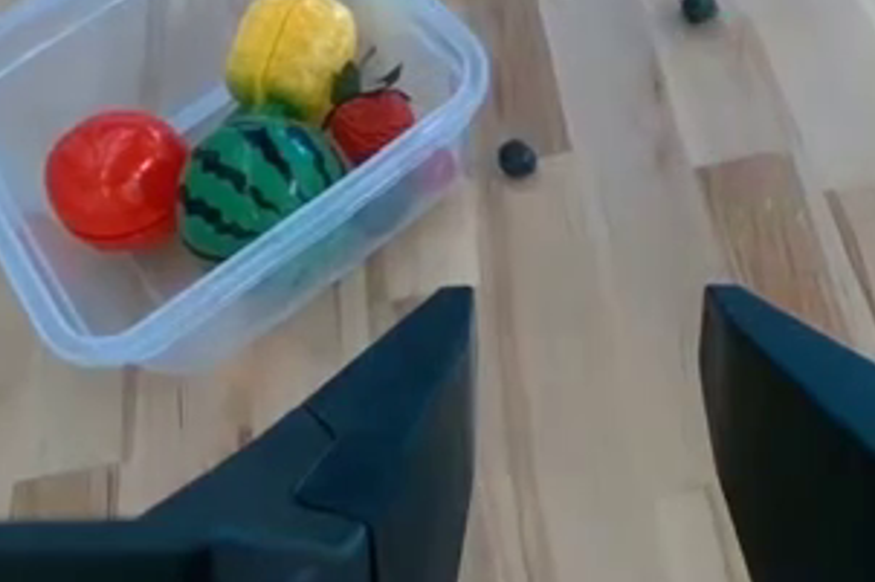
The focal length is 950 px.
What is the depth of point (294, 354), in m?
0.348
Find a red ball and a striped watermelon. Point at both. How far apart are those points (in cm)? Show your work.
Red ball: at (117, 157), depth ≈ 34.3 cm
Striped watermelon: at (265, 163), depth ≈ 33.5 cm
Gap in the image plane ≈ 5.6 cm
Depth gap = 34.3 − 33.5 = 0.8 cm
Distance = √(gap in the image plane² + depth gap²) = √(5.6² + 0.8²) = 5.7 cm
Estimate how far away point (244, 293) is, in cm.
30.2
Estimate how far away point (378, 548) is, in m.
0.061
